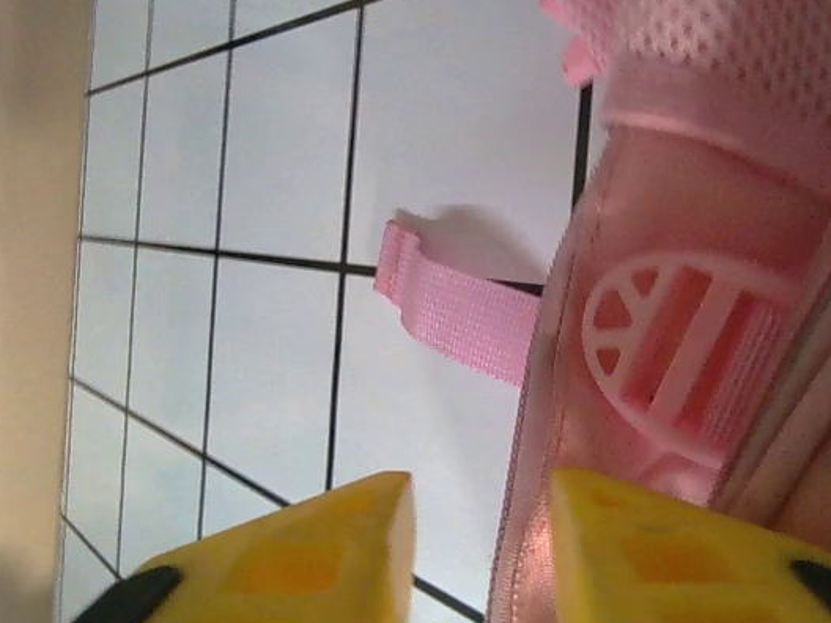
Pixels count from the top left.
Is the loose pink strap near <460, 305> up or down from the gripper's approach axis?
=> down
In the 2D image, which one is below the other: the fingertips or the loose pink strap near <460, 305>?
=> the fingertips
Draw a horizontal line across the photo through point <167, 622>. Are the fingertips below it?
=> no
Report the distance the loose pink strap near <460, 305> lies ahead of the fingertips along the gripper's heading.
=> 10.1 cm
